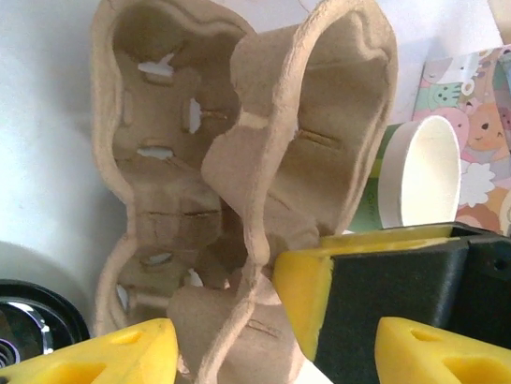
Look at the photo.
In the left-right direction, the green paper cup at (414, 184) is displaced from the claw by 4 inches right.
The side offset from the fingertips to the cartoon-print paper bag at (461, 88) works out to 8 inches right.
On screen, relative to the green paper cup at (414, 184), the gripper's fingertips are lower.
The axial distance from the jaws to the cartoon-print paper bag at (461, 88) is 14 inches.
